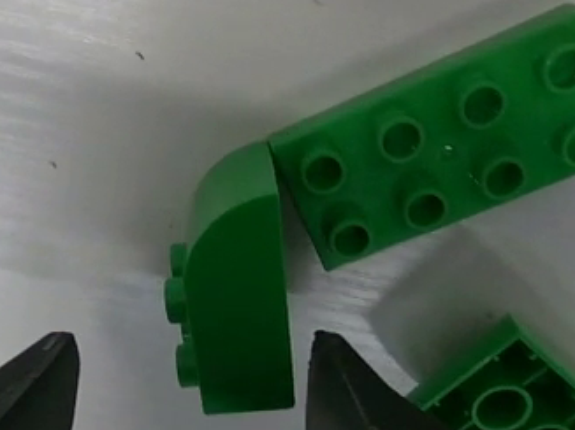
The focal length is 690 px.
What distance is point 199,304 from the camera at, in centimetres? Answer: 12.8 centimetres.
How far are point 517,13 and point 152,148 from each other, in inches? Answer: 3.0 inches.
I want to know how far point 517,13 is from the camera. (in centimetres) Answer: 14.5 centimetres.
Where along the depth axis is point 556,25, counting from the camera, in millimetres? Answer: 138 millimetres.
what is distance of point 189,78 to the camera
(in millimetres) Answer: 143 millimetres.
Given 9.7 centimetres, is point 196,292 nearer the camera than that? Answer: No.
